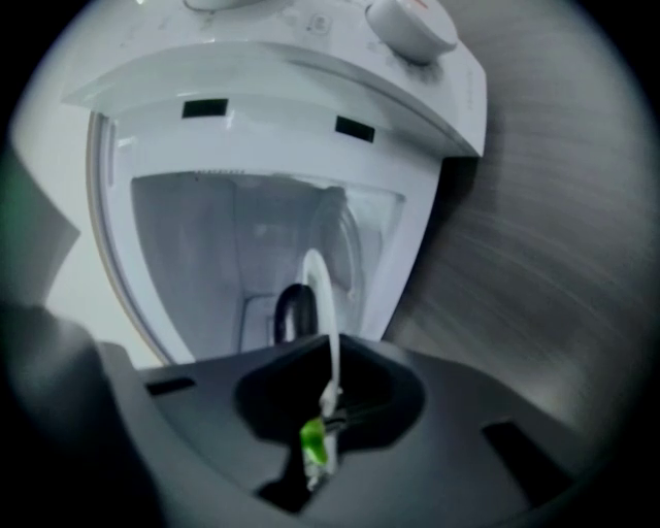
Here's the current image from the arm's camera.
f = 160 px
**By how much does the camera's distance to the eggplant at (297,311) exceed its distance to the microwave at (411,133) in mm? No need to be exact.**
about 62 millimeters

**the camera and point (206,323) more than 320 millimeters apart?**
no

**depth of point (385,140)
In mm, please. No need to be exact.**
about 78 millimeters

